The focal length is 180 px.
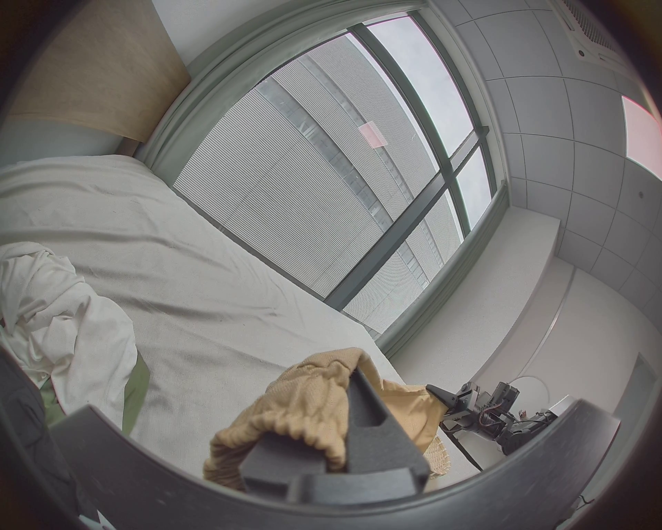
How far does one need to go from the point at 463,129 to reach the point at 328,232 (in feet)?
6.227

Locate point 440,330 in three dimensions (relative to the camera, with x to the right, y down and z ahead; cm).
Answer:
(119.7, 71.2, 169.9)

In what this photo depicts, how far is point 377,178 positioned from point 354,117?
0.459 meters

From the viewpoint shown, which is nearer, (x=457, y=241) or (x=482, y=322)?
(x=482, y=322)

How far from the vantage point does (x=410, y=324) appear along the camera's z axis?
168.8cm

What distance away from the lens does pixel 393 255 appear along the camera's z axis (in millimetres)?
1438

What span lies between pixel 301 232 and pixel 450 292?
174.9 centimetres

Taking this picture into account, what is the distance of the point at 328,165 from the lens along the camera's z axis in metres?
1.047

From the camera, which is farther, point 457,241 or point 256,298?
point 457,241

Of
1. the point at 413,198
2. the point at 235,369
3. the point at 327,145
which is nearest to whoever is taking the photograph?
the point at 235,369

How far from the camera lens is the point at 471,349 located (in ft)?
4.533

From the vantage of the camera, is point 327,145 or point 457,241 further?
point 457,241

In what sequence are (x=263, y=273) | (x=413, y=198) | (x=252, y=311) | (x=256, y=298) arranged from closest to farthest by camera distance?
(x=252, y=311) → (x=256, y=298) → (x=263, y=273) → (x=413, y=198)

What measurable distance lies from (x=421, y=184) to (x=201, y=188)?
5.407 ft

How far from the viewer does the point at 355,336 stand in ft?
3.718

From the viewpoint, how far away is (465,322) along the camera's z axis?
1559 millimetres

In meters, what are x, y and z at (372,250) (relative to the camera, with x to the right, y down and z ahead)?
(0.340, -0.118, 1.427)

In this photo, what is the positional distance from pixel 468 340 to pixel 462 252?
92.0 centimetres

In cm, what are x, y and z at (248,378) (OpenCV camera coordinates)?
(-16.4, 22.8, 30.3)

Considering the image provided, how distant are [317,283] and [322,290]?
0.242 ft

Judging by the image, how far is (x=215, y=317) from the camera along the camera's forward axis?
363mm

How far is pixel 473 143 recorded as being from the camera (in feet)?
4.297

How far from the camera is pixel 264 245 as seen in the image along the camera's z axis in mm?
1074
